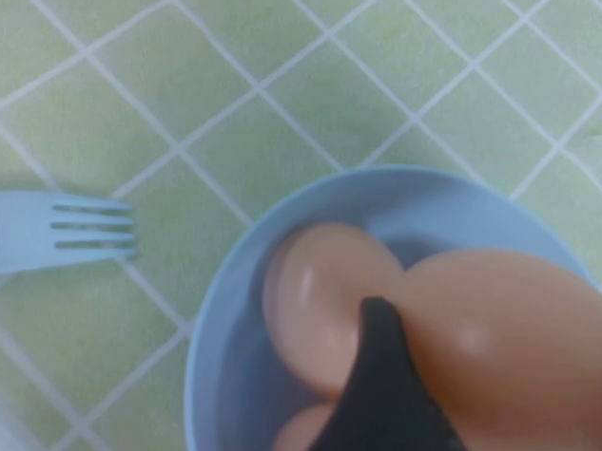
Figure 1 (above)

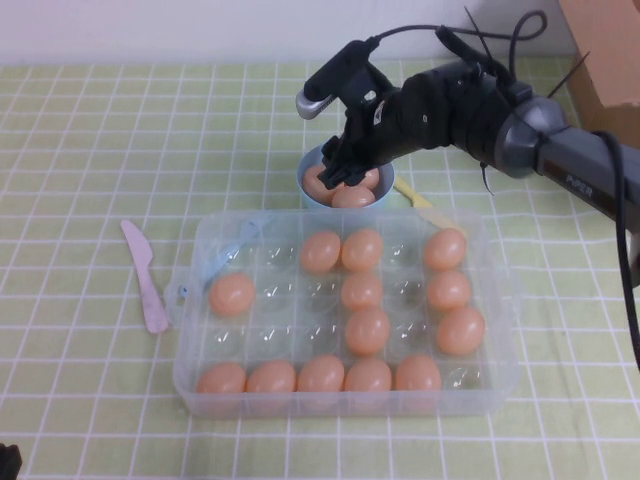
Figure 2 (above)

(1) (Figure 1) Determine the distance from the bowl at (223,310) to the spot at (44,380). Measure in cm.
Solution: around 6.5 cm
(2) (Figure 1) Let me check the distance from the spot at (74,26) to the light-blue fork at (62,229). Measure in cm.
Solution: around 8.9 cm
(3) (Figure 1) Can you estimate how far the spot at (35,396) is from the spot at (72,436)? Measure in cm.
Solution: around 1.7 cm
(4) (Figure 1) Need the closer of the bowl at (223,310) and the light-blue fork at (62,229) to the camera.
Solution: the bowl
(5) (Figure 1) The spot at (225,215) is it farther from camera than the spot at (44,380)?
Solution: yes
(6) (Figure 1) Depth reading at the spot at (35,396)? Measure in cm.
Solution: around 17.7 cm
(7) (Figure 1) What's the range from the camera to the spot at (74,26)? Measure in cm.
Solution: around 22.8 cm
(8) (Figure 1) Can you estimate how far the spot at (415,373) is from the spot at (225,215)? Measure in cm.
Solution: around 13.5 cm
